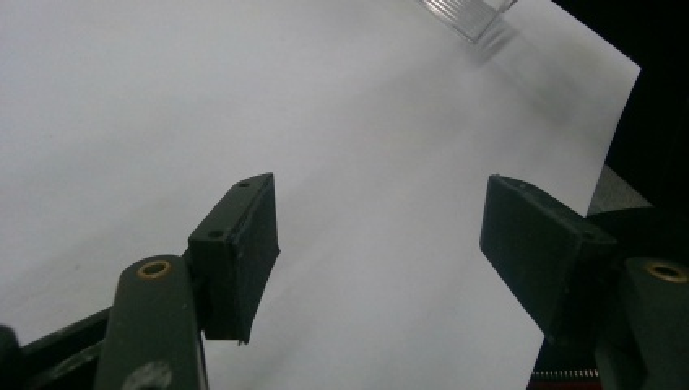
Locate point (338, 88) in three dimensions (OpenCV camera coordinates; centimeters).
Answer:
(-0.4, -7.4, 24.4)

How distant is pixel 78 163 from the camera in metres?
0.160

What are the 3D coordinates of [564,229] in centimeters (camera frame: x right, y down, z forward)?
(4.7, 0.7, 7.5)

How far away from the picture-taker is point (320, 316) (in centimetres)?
16.2

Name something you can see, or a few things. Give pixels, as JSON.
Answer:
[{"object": "clear stand", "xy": [472, 17]}]

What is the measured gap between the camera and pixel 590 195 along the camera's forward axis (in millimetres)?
284

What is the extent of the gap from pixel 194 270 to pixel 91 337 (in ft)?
0.066

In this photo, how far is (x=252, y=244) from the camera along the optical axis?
0.083 m

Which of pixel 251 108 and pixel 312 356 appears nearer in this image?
pixel 312 356

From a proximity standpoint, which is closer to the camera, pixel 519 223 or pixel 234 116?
pixel 519 223

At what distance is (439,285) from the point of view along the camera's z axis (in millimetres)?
192

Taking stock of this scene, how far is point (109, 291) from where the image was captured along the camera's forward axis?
0.139 m

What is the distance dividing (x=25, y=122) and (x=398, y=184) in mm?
191

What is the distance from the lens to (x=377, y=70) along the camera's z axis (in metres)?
0.268

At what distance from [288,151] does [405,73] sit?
0.431 ft

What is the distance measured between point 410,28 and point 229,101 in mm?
191

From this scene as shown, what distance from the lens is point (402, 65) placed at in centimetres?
28.2

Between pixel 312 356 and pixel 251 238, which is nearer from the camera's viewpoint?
pixel 251 238
